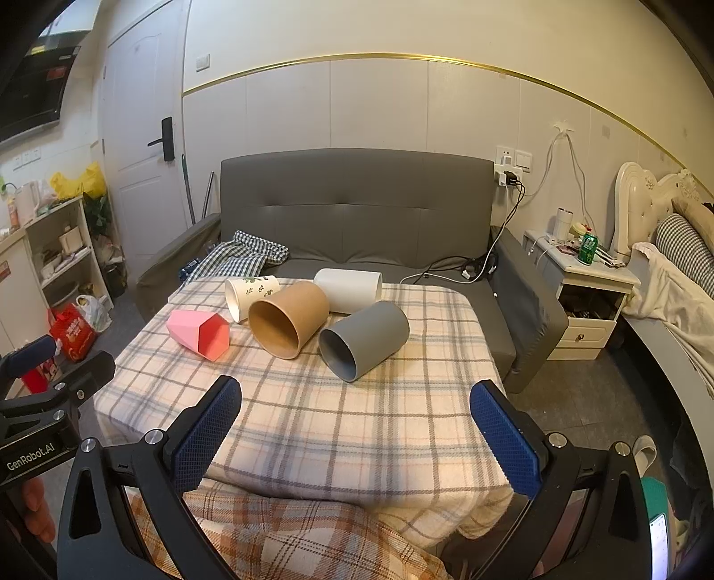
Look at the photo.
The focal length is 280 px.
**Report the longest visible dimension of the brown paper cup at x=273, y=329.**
11.5 centimeters

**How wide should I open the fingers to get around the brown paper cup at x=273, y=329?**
7.6 centimeters

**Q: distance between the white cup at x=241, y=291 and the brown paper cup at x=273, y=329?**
7.8 centimeters

